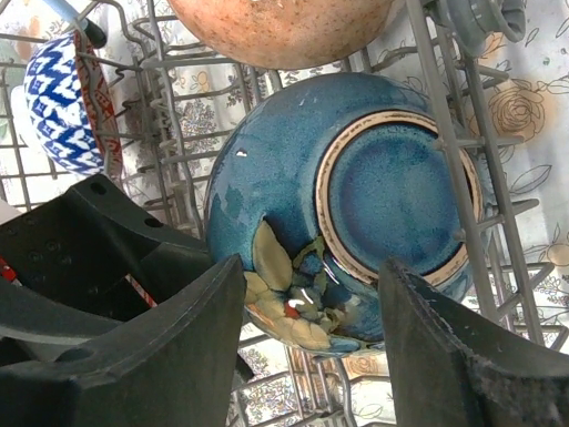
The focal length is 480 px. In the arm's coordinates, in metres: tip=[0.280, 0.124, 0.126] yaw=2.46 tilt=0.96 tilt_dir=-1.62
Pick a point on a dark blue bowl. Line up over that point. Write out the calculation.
Dark blue bowl: pixel (333, 200)
Spot straight below the gripper: (339, 255)
Gap right in the image ≈ -0.004 m
Gap up in the image ≈ 0.017 m
Image right, in the arm's axes = (cos(yaw), sin(yaw)) = (cos(2.46), sin(2.46)) = (-0.777, 0.630)
Image up, in the arm's axes = (-sin(yaw), cos(yaw)) = (-0.630, -0.777)
Move = gap right · image right + gap up · image up = -0.004 · (-0.777, 0.630) + 0.017 · (-0.630, -0.777) = (-0.008, -0.016) m
Target = tip + move = (0.280, 0.124) + (-0.008, -0.016) = (0.272, 0.108) m
Distance to move = √((-0.008)² + (-0.016)²) = 0.018 m
Lined up before moving (within 0.02 m)? 0.018 < 0.02, so yes
